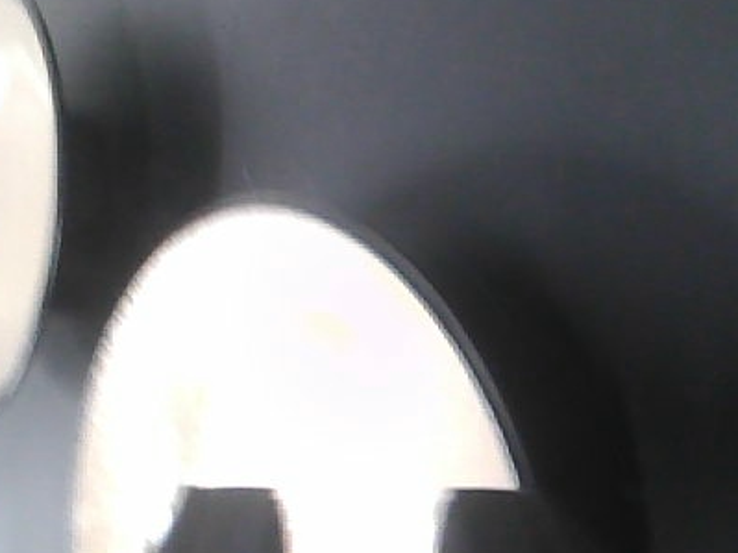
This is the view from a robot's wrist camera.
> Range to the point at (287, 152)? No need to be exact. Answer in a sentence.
Its depth is about 329 mm.
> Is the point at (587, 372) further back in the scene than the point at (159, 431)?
No
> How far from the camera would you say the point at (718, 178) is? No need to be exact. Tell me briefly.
Roughly 209 mm from the viewpoint.
